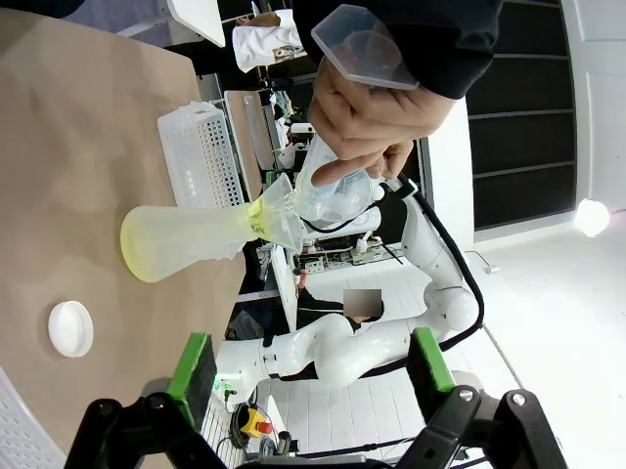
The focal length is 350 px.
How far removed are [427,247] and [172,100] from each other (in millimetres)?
610

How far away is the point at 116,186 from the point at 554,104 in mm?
5402

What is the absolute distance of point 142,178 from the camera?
18.79 inches

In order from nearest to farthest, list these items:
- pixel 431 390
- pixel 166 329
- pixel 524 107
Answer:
pixel 431 390 < pixel 166 329 < pixel 524 107

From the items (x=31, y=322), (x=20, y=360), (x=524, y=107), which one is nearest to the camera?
(x=20, y=360)

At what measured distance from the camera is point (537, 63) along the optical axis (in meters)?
3.637

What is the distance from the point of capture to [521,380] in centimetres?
265.1

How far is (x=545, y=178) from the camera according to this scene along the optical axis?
14.497 ft

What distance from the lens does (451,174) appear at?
4.247m

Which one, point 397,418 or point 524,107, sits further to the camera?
point 524,107

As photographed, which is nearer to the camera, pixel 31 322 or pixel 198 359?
pixel 198 359

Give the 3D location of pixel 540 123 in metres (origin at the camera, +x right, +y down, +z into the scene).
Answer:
(3.211, -1.637, 4.029)

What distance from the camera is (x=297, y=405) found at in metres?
3.073

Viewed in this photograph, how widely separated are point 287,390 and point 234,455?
8.300ft

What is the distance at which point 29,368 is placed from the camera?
0.685 ft

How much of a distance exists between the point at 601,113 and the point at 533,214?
191.9 cm

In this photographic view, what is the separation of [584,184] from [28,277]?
6.166 metres

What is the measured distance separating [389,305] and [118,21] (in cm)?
388.2

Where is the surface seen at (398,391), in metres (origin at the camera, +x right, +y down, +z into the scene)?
(0.806, 1.380, 2.978)

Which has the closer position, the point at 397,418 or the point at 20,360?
the point at 20,360

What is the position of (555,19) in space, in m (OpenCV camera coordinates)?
(3.379, -3.065, 3.322)

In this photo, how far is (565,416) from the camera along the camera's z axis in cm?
214.2

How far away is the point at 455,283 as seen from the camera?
2.443 feet
